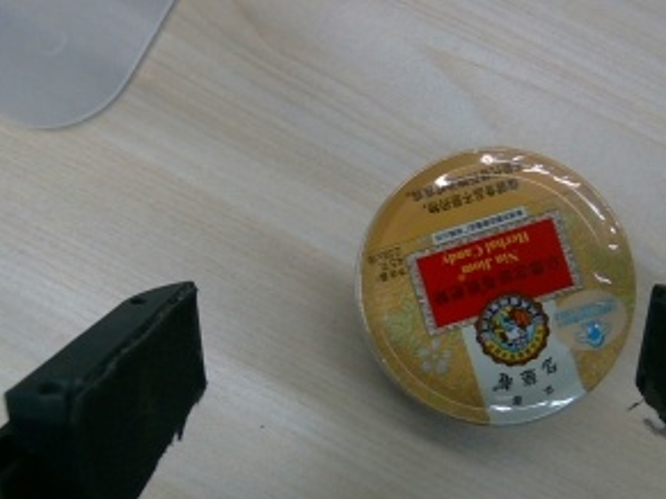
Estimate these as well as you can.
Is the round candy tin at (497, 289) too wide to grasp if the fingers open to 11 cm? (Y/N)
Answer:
N
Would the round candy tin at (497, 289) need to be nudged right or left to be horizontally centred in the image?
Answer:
left
